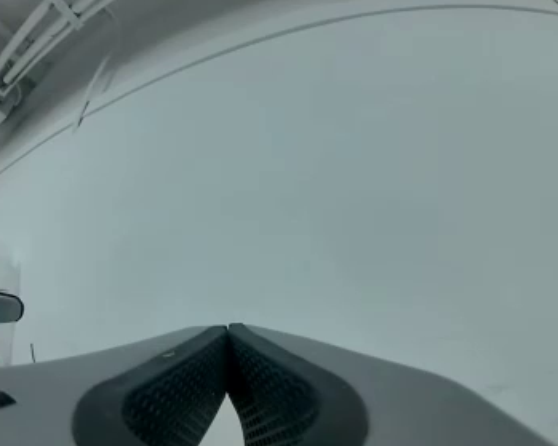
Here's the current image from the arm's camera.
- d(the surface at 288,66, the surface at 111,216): 80 cm
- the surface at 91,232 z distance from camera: 69 cm
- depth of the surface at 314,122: 62 cm
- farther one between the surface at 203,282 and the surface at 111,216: The surface at 111,216
